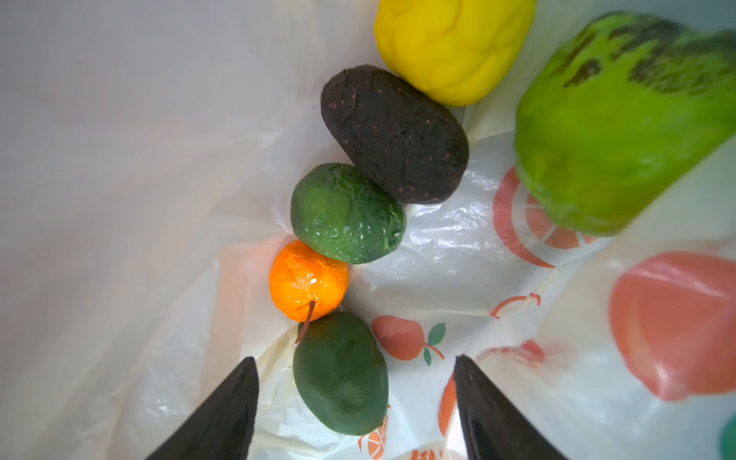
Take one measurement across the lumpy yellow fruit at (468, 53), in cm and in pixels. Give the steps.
Real size ≈ 6.1 cm
Edge pixels: (380, 53), (518, 53)
Size in pixels = 518 - 380 = 138 px
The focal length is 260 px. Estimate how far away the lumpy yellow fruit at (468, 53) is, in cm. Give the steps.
Distance from the camera = focal length * real size / size in pixels = 260 * 6.1 / 138 = 11.5 cm
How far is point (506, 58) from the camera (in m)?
0.109
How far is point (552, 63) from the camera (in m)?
0.114
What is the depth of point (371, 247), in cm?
15.4
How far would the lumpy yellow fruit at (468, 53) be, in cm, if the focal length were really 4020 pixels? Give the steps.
Distance from the camera = focal length * real size / size in pixels = 4020 * 6.1 / 138 = 177.7 cm
